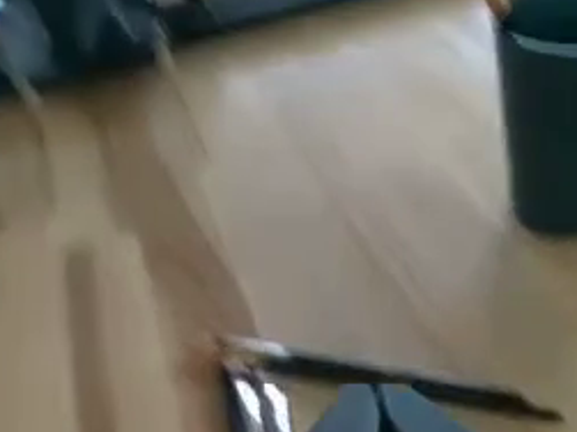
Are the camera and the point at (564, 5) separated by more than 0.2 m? yep
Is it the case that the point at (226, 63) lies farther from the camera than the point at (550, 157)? yep
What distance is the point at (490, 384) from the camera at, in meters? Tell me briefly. The depth of the point at (490, 384) is 0.305 m.
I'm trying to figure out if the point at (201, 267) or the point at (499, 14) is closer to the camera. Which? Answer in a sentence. Out of the point at (201, 267) and the point at (499, 14), closest to the camera is the point at (499, 14).
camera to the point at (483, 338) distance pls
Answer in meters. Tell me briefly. The depth at the point at (483, 338) is 0.326 m.
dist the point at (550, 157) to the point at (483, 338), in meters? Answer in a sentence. The 3D distance between the point at (550, 157) and the point at (483, 338) comes to 0.089 m.
